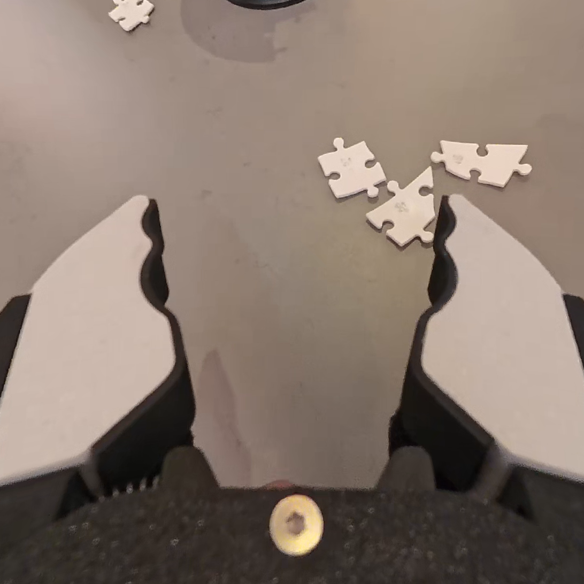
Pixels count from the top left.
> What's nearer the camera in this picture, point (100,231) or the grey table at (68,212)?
Point (100,231)
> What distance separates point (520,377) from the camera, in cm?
7.2 cm
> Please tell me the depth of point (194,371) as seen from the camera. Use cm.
20.0 cm
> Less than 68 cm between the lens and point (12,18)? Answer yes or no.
Yes
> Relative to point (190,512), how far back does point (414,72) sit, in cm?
17.1 cm
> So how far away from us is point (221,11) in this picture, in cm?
26.8 cm
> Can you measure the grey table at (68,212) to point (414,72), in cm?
21.0 cm
